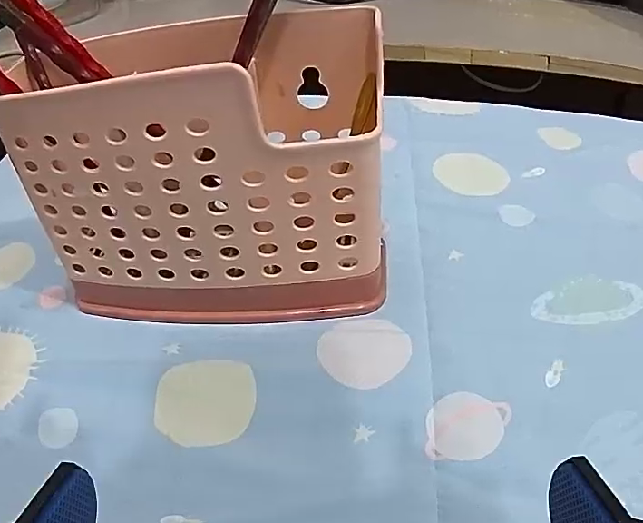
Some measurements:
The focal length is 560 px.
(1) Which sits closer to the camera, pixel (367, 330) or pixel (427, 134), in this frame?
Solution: Pixel (367, 330)
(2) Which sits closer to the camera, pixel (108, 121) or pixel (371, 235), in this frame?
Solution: Pixel (108, 121)
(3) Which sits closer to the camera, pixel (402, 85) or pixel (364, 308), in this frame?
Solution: Pixel (364, 308)
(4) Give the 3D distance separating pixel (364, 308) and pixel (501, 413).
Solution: About 9.2cm
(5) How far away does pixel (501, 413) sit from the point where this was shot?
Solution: About 24.3cm
